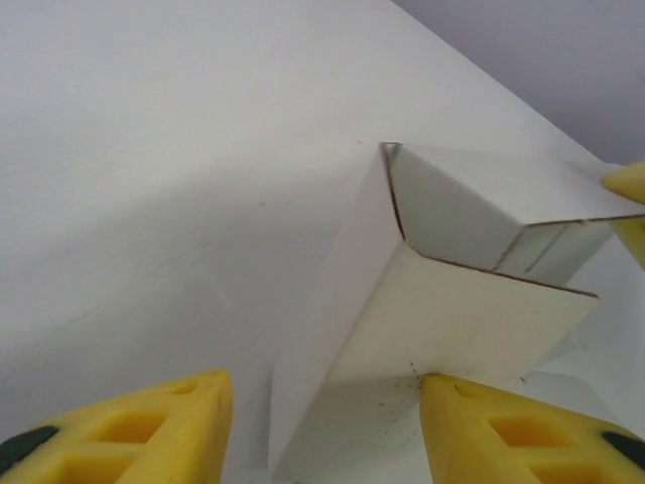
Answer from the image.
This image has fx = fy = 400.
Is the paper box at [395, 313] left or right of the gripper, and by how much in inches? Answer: 0.5 inches right.
